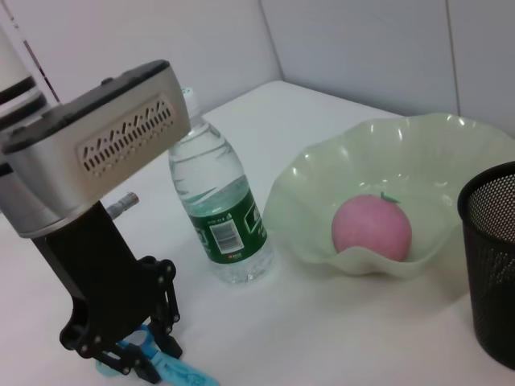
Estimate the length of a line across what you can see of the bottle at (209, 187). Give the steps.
True size ~ 5.8 cm
Edge pixels: (181, 201), (243, 171)
Size in the image = sqrt((243 - 181)**2 + (201 - 171)**2) = 69 px
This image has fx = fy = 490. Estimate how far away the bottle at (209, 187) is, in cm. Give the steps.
Depth = focal length * true size / size in the image = 490 * 5.8 / 69 = 41.2 cm
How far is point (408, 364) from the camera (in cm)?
32.4
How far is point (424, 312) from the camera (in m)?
0.36
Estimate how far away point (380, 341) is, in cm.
34.6
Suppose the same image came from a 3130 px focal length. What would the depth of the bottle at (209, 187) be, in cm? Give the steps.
Depth = focal length * true size / size in the image = 3130 * 5.8 / 69 = 263.1 cm
